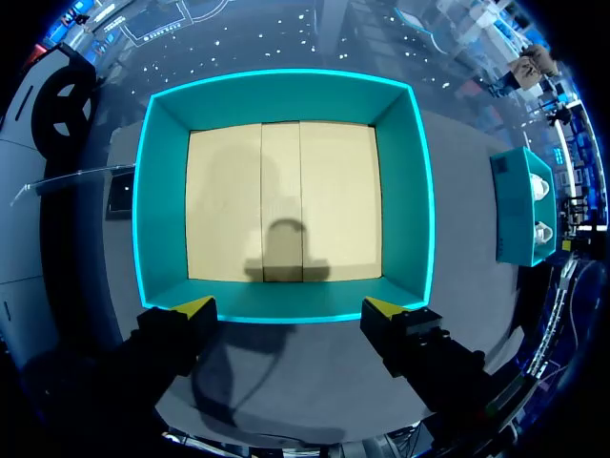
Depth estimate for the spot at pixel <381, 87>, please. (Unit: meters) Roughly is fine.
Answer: approximately 0.21 m
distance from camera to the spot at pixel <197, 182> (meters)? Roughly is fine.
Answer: approximately 0.32 m
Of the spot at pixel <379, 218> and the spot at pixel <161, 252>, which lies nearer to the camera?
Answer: the spot at pixel <161, 252>
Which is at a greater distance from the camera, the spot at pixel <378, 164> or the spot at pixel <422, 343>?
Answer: the spot at pixel <378, 164>
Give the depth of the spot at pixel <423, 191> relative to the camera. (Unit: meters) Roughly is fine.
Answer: approximately 0.21 m
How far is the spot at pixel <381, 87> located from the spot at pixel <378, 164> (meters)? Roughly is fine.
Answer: approximately 0.15 m
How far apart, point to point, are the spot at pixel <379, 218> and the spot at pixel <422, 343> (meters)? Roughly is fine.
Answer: approximately 0.31 m
